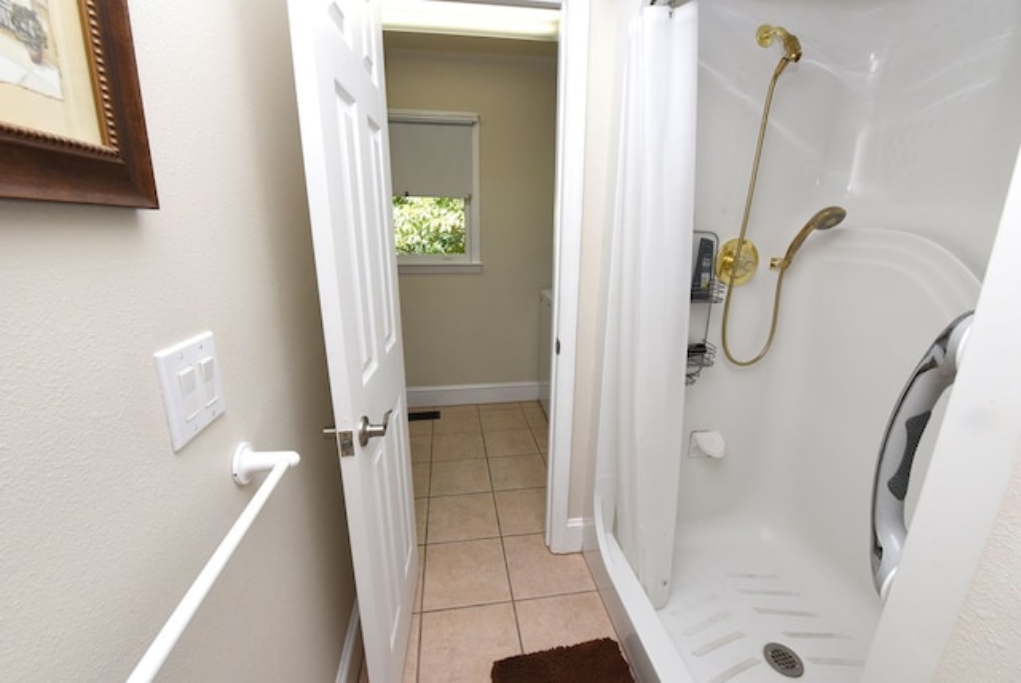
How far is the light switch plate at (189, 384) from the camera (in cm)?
55.9
